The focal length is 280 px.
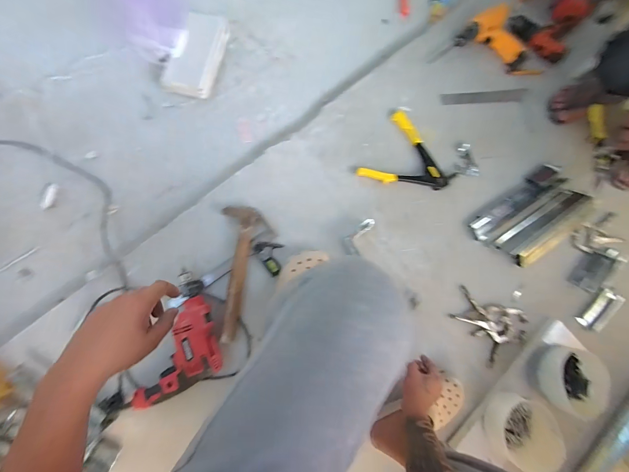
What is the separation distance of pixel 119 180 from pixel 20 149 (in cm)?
21.2

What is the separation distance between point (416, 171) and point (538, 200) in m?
0.377

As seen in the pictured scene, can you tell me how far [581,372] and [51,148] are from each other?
1393mm

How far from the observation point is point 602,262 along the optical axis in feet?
2.707

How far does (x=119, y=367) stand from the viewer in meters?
0.307

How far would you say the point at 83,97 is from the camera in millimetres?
697

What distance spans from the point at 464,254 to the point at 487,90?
538mm

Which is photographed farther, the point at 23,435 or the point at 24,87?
the point at 24,87

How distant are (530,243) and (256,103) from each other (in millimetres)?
864

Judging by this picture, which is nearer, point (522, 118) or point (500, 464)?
point (500, 464)

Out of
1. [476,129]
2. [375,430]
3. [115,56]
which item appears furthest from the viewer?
[476,129]

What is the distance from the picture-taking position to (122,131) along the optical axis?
72.0 centimetres

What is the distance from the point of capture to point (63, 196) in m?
0.675

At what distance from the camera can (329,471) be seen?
0.858 feet

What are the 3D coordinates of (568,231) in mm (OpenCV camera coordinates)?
(740, -12, 817)

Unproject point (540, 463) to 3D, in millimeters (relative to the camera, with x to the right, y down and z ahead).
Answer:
(524, 527, 650)

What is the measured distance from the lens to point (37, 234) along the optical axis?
0.660m

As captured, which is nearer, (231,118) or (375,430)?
(375,430)

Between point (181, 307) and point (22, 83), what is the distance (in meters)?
0.670

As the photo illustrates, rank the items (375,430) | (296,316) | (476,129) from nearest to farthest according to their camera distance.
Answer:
(296,316) → (375,430) → (476,129)

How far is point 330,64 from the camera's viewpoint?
2.852 ft

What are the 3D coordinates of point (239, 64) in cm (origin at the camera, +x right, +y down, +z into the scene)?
(-20.8, -47.3, 77.5)

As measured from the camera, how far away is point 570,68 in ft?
2.730
